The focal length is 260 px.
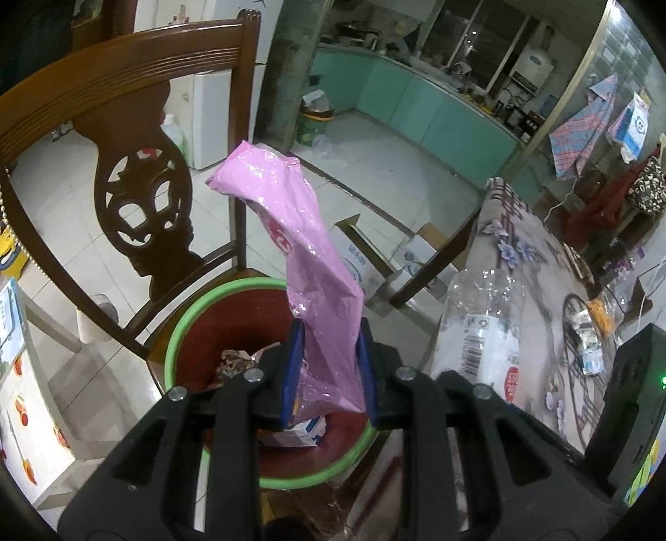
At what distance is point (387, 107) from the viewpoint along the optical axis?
2.303 metres

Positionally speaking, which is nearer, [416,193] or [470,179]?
[416,193]

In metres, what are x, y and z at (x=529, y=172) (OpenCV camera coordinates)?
(0.961, -0.431, 0.916)

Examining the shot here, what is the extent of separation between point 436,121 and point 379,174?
107.2cm

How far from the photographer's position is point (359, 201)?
154.3 centimetres

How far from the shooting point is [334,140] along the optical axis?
1.925m

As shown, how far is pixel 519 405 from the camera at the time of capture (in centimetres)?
21.8

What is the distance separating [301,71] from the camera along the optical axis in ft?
3.946

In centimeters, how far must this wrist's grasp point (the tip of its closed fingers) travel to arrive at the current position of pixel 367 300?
101.4

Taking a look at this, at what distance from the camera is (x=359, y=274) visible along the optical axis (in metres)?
1.095

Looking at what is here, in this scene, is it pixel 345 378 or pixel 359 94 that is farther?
pixel 359 94

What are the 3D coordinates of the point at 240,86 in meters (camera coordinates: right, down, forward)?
(-0.140, -0.267, 0.307)

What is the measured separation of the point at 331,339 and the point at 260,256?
3.492ft

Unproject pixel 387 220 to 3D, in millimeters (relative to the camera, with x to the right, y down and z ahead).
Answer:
(335, -251, 1520)

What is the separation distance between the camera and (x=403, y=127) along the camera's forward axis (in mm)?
2362

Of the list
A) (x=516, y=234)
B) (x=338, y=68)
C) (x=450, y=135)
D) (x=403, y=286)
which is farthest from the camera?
(x=450, y=135)

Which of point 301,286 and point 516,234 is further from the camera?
point 516,234

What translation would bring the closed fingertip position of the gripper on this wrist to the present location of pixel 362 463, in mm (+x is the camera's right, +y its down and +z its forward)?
(31, 171, 69)

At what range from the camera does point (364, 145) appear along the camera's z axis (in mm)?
2041

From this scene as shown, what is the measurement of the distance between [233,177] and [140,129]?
0.273 m

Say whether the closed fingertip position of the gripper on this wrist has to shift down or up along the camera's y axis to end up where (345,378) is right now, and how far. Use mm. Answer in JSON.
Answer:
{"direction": "down", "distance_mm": 20}

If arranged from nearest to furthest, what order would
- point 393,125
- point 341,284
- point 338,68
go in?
point 341,284 < point 338,68 < point 393,125

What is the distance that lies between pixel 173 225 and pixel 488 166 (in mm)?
2691

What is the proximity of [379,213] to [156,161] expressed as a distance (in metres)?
1.375

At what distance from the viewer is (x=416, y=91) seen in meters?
2.027

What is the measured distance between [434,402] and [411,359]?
1.111 metres

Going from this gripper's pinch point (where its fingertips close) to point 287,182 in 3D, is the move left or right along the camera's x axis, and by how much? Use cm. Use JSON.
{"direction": "left", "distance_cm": 1.8}
